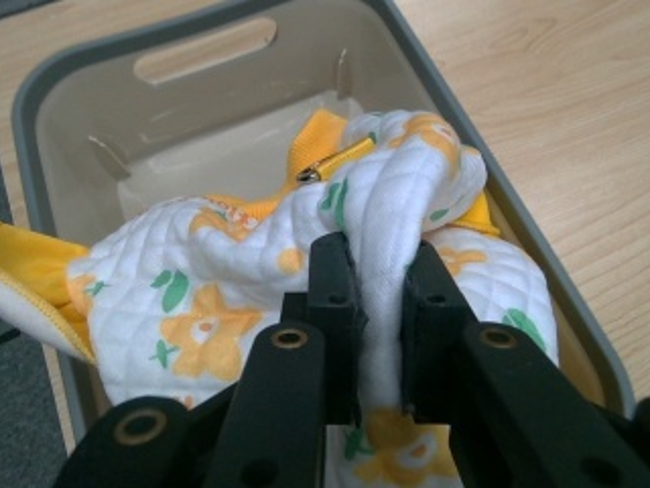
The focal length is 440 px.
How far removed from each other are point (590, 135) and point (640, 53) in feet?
0.287

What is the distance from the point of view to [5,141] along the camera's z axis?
0.995ft

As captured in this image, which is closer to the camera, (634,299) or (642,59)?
(634,299)

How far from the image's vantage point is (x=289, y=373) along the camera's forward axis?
64mm

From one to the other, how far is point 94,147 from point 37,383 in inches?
29.89

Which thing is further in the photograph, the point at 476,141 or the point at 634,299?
the point at 634,299

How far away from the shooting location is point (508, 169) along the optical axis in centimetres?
29.2

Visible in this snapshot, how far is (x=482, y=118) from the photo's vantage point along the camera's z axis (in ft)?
1.003

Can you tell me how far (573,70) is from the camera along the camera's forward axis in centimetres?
32.0

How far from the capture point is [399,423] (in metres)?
0.084

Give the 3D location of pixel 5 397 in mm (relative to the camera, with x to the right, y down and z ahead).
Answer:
(-594, 285, 808)

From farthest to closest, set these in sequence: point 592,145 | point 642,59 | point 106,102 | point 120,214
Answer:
point 642,59
point 592,145
point 120,214
point 106,102

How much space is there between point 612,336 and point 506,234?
4.66 inches

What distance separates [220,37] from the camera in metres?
0.259

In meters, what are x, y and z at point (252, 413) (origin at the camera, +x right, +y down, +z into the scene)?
(-0.009, 0.022, 0.057)

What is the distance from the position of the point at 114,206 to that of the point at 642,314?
1.066ft

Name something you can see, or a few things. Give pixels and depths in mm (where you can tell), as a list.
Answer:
- cloth (228, 285)
- bin (45, 112): 219 mm

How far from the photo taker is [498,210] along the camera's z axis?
0.195 metres
